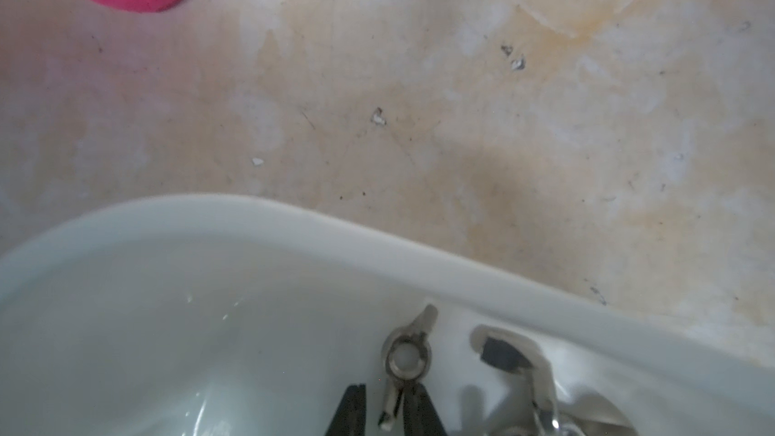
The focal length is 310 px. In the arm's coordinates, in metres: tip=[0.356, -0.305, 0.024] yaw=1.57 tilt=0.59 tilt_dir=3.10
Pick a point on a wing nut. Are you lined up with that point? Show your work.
Wing nut: pixel (404, 360)
Where the gripper would land: (392, 398)
Gap right in the picture ≈ 0.004 m
Gap up in the picture ≈ 0.009 m
Picture right, in the arm's axes = (cos(yaw), sin(yaw)) = (cos(1.57), sin(1.57)) = (0.001, 1.000)
Picture up, in the arm's axes = (-sin(yaw), cos(yaw)) = (-1.000, 0.001)
Move = gap right * picture right + gap up * picture up = 0.004 * (0.001, 1.000) + 0.009 * (-1.000, 0.001) = (-0.009, 0.004) m
Target = tip + move = (0.356, -0.305) + (-0.009, 0.004) = (0.347, -0.301) m
Distance to move = sqrt((-0.009)^2 + 0.004^2) = 0.010 m
Lined up (within 0.02 m)? 0.010 < 0.02, so yes
